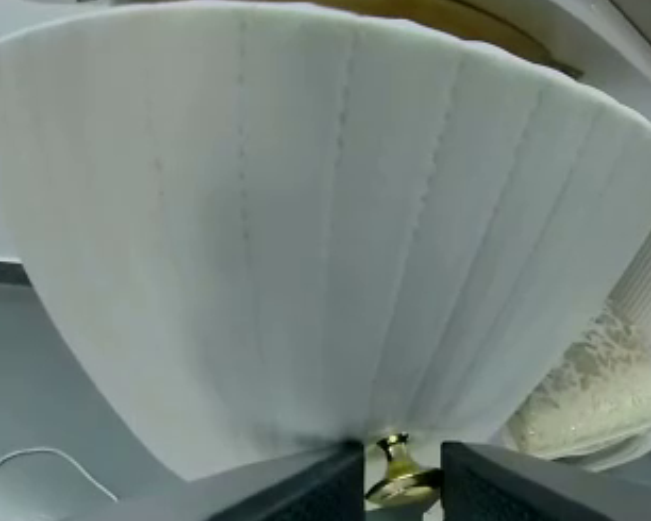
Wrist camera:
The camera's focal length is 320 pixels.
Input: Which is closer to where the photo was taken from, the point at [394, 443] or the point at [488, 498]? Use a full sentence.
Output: Checking the point at [394, 443] against the point at [488, 498], the one with less depth is the point at [488, 498].
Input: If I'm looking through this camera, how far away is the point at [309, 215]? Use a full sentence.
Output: From where the picture was taken, the point at [309, 215] is about 8.1 centimeters away.
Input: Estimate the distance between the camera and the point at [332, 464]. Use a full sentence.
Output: From the lens, the point at [332, 464] is about 9.1 centimeters away.
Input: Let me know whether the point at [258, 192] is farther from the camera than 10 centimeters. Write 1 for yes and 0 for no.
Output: 0
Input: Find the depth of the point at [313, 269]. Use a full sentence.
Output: The picture puts the point at [313, 269] at a depth of 8.8 centimeters.
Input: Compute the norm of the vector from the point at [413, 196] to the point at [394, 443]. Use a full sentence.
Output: The segment joining the point at [413, 196] and the point at [394, 443] has a length of 8.5 centimeters.
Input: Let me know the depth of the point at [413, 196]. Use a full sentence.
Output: The point at [413, 196] lies at roughly 7.7 centimeters from the camera.
